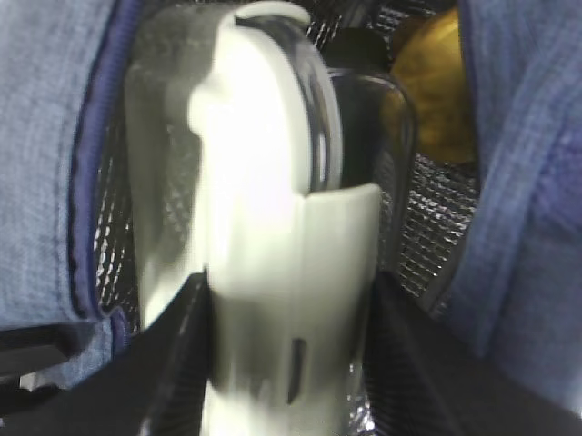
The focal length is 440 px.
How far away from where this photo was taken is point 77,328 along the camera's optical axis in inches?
6.21

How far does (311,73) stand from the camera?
0.090 m

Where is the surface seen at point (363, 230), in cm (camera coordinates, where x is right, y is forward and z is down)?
(1.5, 9.6, 0.6)

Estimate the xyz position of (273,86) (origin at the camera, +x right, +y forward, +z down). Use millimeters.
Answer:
(-4, 87, -22)

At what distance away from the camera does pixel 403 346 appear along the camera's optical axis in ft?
0.266

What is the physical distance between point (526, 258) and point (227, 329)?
62mm

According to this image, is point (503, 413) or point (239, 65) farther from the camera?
point (239, 65)

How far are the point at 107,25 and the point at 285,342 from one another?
7.0 cm

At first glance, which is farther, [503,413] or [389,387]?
[389,387]

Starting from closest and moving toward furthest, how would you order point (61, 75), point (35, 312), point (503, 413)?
point (503, 413) → point (61, 75) → point (35, 312)

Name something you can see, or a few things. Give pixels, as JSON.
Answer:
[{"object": "pear", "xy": [436, 86]}]

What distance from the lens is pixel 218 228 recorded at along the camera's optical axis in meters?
0.097

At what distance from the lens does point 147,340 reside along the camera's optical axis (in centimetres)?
8.3

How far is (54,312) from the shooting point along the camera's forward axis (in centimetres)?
11.1

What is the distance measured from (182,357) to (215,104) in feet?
0.165

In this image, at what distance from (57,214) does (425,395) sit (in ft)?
0.257

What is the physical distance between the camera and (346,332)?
101 millimetres

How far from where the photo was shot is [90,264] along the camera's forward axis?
10.3 cm
